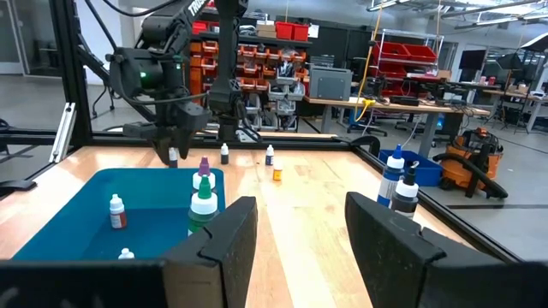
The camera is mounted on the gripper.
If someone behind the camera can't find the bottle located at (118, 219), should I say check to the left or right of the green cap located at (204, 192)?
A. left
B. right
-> A
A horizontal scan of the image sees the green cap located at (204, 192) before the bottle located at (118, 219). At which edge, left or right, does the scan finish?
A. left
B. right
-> A
